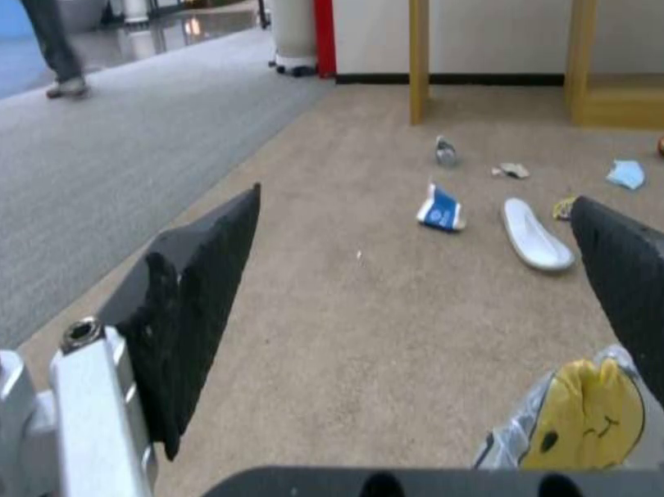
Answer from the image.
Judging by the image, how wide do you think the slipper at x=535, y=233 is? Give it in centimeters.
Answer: ~9.2 cm
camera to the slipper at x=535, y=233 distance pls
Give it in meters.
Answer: ~0.921 m
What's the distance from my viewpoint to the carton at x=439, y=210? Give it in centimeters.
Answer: ~102.2 cm
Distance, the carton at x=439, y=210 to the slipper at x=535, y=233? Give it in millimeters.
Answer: ~234 mm
